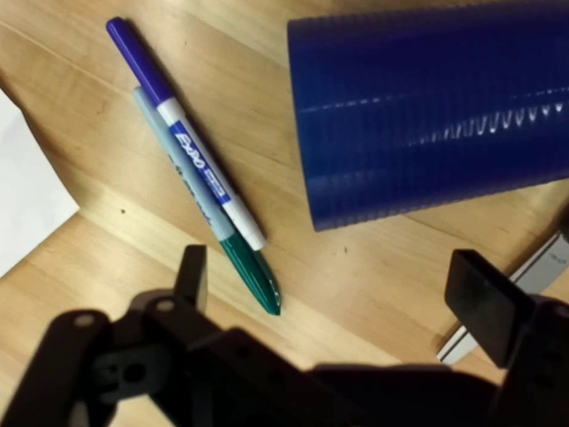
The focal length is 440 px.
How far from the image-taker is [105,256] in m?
0.265

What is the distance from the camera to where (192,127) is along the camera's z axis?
227 mm

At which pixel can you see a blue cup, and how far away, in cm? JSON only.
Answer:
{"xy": [457, 112], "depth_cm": 13.9}

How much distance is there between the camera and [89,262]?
268mm

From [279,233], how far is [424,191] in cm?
10.1

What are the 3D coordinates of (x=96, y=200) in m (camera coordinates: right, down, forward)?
(-0.111, -0.008, 0.252)

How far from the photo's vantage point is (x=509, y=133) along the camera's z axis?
14.3 centimetres

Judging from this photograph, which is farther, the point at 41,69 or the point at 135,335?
the point at 41,69

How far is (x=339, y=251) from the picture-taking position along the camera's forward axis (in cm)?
23.6

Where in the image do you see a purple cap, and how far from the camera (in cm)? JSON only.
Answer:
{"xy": [199, 149], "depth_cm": 22.0}

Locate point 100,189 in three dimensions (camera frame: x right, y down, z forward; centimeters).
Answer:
(-10.7, -1.4, 24.9)

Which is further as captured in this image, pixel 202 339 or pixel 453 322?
pixel 453 322

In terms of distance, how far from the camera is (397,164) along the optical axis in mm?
144

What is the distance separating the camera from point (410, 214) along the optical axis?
22.4cm

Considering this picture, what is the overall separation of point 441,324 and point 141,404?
0.674 ft

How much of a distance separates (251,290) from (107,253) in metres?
0.094

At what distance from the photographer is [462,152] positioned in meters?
0.144

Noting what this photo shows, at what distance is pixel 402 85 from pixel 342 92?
0.018 meters

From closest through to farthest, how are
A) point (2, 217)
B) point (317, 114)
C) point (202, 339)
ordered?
point (202, 339) < point (317, 114) < point (2, 217)

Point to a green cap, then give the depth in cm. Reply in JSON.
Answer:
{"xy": [247, 263], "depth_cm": 23.8}
